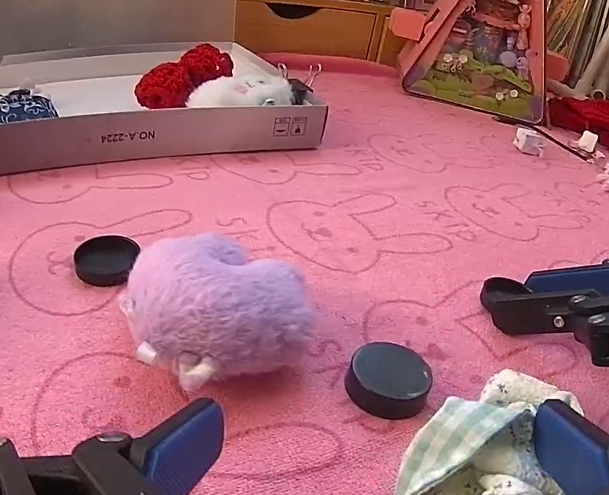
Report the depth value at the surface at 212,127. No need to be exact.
37cm

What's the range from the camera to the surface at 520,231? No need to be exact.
35cm

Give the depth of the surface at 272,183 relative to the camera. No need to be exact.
36cm

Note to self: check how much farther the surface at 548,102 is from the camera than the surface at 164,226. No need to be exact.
36cm

